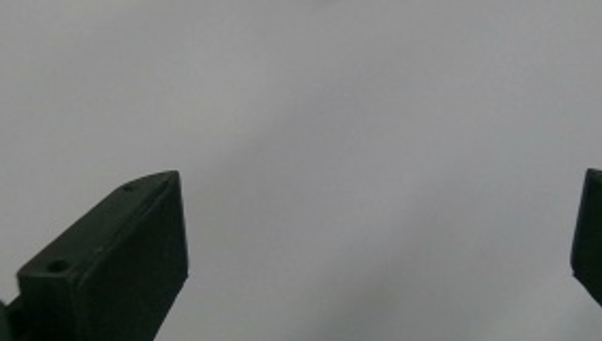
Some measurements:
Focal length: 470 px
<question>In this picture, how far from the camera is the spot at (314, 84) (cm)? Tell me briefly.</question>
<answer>Somewhere near 21.3 centimetres.</answer>
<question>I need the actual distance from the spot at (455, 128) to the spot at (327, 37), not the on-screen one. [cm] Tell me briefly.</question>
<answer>About 8.1 centimetres apart.</answer>
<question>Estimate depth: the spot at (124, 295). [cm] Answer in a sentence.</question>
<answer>The spot at (124, 295) sits about 7.6 centimetres away.</answer>
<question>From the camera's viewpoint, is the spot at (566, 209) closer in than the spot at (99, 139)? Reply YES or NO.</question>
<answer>YES</answer>
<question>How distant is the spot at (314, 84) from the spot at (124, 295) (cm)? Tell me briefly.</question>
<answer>Close to 15.4 centimetres.</answer>
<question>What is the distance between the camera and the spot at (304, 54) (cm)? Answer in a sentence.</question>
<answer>It's about 22.5 centimetres away.</answer>
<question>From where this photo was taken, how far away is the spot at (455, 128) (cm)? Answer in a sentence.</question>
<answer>I'd estimate 18.6 centimetres.</answer>
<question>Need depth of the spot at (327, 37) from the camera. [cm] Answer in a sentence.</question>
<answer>I'd say 22.7 centimetres.</answer>
